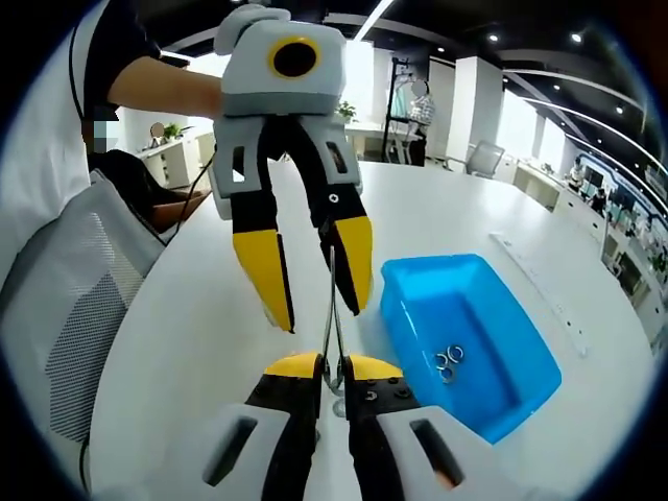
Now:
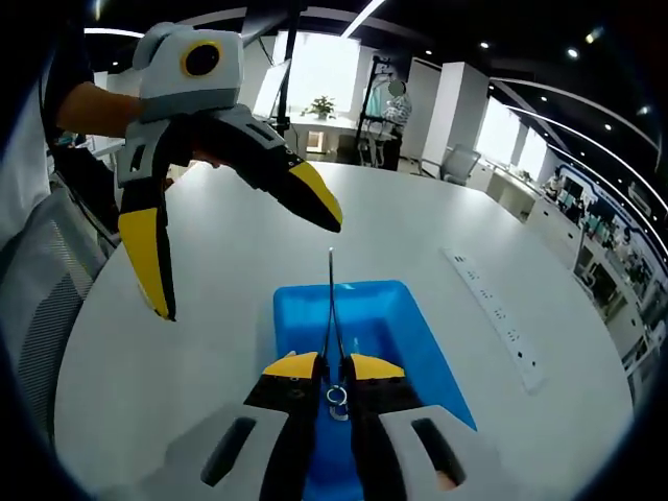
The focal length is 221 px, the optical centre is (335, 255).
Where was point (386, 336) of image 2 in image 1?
[469, 307]
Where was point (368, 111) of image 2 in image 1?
[394, 112]
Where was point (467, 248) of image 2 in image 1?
[511, 235]
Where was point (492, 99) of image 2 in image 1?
[507, 92]
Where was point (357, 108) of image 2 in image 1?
[381, 109]
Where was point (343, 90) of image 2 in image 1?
[363, 93]
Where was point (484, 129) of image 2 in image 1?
[503, 123]
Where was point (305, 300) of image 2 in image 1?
[407, 272]
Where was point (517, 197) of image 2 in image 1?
[542, 190]
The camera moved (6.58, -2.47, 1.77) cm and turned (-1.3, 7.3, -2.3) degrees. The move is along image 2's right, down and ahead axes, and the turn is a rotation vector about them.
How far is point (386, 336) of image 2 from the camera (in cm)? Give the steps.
Match in image 1: (469, 307)
Lens distortion: too large to triangulate
Depth by eye: about 21.0 cm
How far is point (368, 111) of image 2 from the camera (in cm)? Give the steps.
Match in image 1: (394, 112)
Lens distortion: too large to triangulate
Depth by eye: about 152.4 cm
